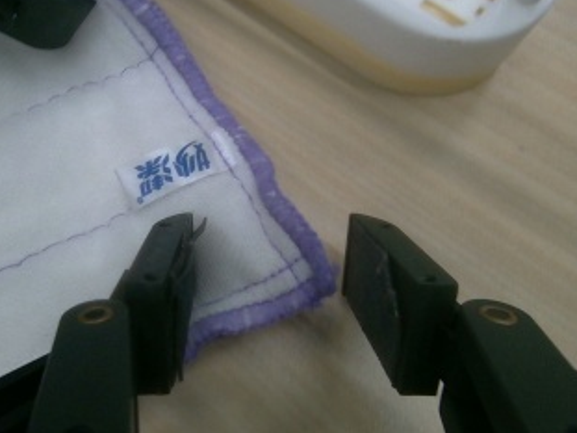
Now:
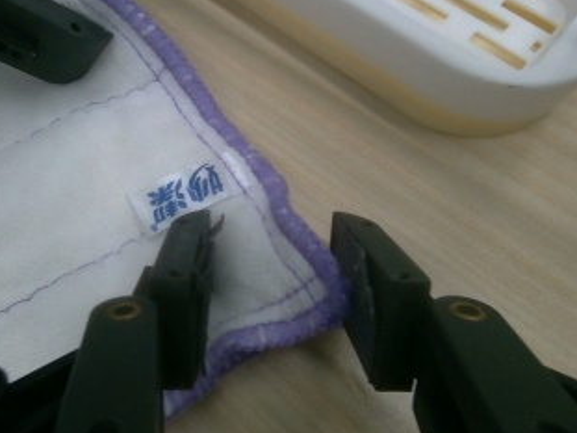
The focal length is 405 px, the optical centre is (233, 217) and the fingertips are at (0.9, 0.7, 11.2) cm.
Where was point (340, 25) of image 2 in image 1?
out of view
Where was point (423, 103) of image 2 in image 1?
[378, 63]
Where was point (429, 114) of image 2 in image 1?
[384, 74]
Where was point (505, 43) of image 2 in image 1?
[452, 9]
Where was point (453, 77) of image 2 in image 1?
[401, 35]
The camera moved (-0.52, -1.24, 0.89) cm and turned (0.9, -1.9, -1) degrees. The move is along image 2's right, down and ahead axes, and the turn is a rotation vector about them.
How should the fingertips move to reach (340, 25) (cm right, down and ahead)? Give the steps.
In image 1: out of view, so can't triangulate
Depth by eye ≈ 12.0 cm
Right of the camera = (x − centre x) × depth / focal length = (340 − 233) × 12.0 / 405 = 3.2 cm
Down from the camera = (y − centre y) × depth / focal length = (25 − 217) × 12.0 / 405 = -5.7 cm
From the fingertips = (right, down, depth) − fingertips = (3.2, -5.7, 12.0) − (0.9, 0.7, 11.2) = (2.3, -6.4, 0.8) cm
Between the fingers? no
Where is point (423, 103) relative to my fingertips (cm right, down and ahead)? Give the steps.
In image 1: (378, 63)
Lens distortion: small
Corrected for the turn = (378, 63) rotated by (-0.9, 1.9, 1) degrees = (395, 71)
Parallax in y = 71 − 103 = -32 px
Pixels from centre = 71 − 217 = -146 px
Depth = (focal length × move down − pixels from centre × move ahead) / parallax = (405 × (-1.24) − (-146) × 0.89) / (-32) = (-502.2 − (-129.94)) / (-32) = -372.26 / (-32) = 11.6 cm
Right of the camera = (x − centre x) × depth / focal length = (423 − 233) × 11.6 / 405 = 5.4 cm
Down from the camera = (y − centre y) × depth / focal length = (103 − 217) × 11.6 / 405 = -3.3 cm
From the fingertips = (right, down, depth) − fingertips = (5.4, -3.3, 11.6) − (0.9, 0.7, 11.2) = (4.5, -4.0, 0.4) cm
Between the fingers? no
